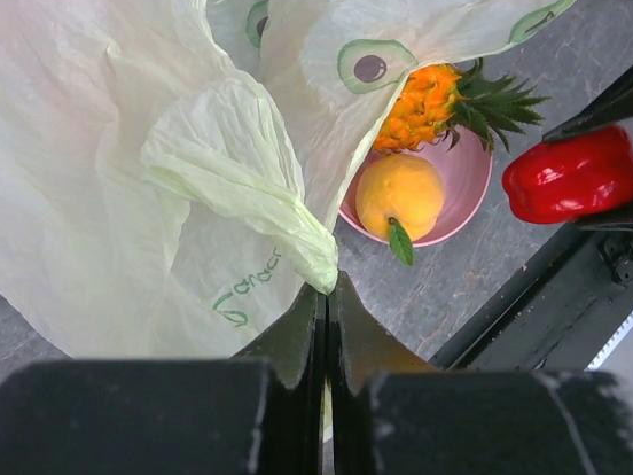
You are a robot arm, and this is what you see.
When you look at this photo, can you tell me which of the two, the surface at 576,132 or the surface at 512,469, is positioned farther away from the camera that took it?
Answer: The surface at 576,132
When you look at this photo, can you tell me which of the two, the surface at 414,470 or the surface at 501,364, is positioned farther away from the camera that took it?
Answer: The surface at 501,364
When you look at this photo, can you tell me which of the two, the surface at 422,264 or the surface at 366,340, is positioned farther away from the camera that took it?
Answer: The surface at 422,264
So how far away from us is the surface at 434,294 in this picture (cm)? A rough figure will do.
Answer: 46 centimetres
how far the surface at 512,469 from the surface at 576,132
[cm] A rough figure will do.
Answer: 33 centimetres
